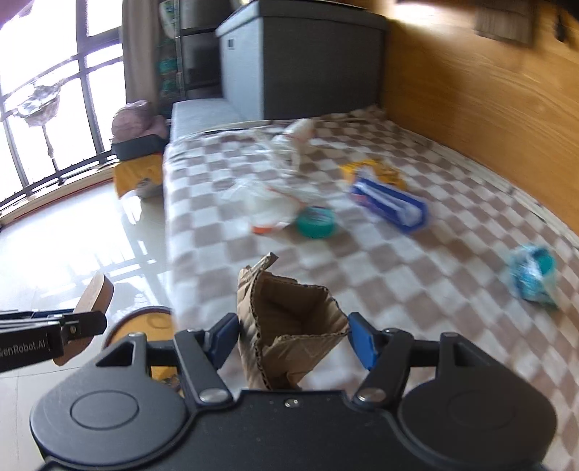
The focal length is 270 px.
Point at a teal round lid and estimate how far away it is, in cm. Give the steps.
Pixel: (316, 223)
Edge pixels: (293, 222), (336, 222)
Size in pixels = 336 - 293 = 43 px
Real size ≈ 5.2 cm
Distance from the camera = focal length · real size / size in pixels = 270 · 5.2 / 43 = 32.7 cm
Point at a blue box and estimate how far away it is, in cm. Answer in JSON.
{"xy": [389, 204], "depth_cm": 31.9}
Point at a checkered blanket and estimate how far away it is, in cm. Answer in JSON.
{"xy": [415, 261], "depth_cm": 29.5}
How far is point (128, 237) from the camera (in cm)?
117.0
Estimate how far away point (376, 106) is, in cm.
68.8
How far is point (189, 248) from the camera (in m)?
0.30
